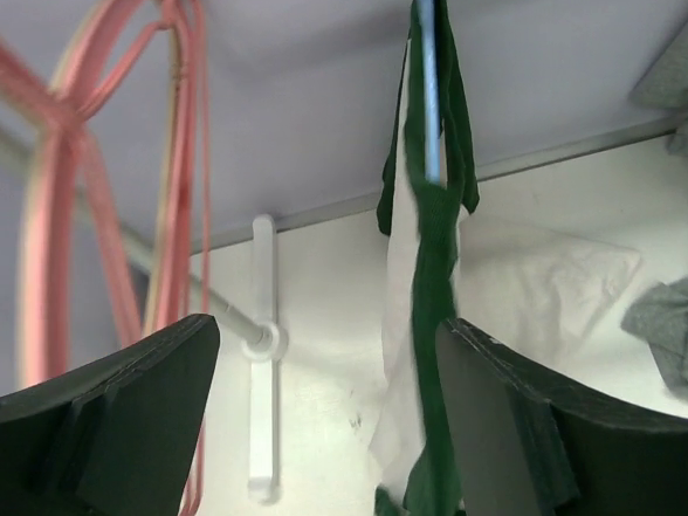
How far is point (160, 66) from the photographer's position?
44.0 cm

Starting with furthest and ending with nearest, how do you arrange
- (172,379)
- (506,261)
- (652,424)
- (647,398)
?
(506,261) > (647,398) > (172,379) > (652,424)

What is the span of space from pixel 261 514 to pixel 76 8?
544 mm

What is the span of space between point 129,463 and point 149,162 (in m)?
0.536

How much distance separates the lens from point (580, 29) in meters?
0.487

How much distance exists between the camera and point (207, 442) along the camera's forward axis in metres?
0.578

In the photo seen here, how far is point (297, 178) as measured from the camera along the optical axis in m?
0.637

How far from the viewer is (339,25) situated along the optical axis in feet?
1.444

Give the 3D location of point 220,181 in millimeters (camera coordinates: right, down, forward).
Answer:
(-166, -102, 618)

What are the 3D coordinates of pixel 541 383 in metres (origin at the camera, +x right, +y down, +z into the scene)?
(0.038, 0.024, 0.088)

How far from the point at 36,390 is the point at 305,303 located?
1.798 ft

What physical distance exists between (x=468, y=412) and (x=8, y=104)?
0.756 feet

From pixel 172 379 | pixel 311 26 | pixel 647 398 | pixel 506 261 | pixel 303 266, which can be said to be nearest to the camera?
pixel 172 379

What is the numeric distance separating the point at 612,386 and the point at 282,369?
389 millimetres

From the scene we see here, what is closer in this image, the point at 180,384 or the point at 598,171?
the point at 180,384

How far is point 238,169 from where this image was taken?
60.1 cm

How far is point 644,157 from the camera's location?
0.598m

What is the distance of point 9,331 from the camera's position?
1.577ft

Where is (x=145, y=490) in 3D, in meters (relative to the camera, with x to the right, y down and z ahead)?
(-0.042, 0.050, 0.095)

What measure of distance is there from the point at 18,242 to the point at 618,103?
0.754m

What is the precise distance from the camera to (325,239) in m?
0.666

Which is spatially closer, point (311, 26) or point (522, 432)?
point (522, 432)

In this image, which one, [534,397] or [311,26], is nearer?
[534,397]
